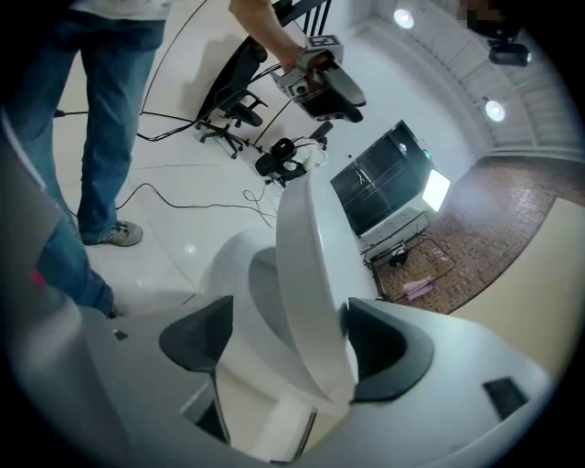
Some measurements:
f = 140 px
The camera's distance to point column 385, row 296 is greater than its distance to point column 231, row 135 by 0.47m.
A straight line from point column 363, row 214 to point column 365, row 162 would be 1.57m long.
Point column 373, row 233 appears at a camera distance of 3.82m.
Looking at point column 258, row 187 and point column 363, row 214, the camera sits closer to point column 258, row 187.
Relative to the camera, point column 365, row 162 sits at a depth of 3.43m.
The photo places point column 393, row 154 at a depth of 3.06m.
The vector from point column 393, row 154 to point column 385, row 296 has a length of 3.72m.
